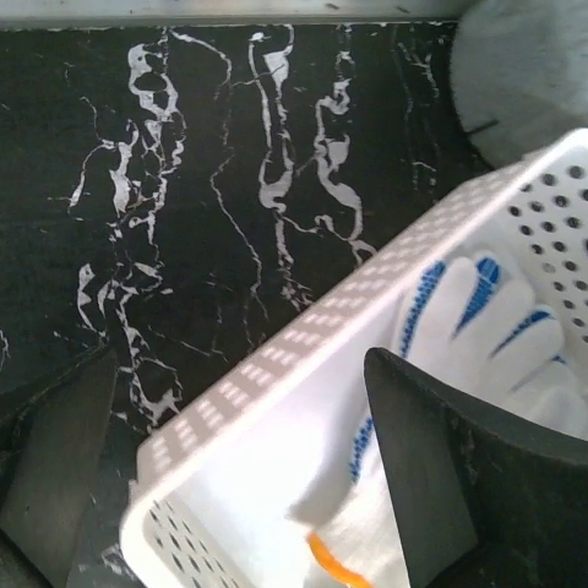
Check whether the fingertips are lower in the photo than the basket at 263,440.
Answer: No
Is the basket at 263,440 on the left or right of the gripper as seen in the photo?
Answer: Right
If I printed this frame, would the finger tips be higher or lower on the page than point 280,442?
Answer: Higher
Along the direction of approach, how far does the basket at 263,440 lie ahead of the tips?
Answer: 1.5 inches
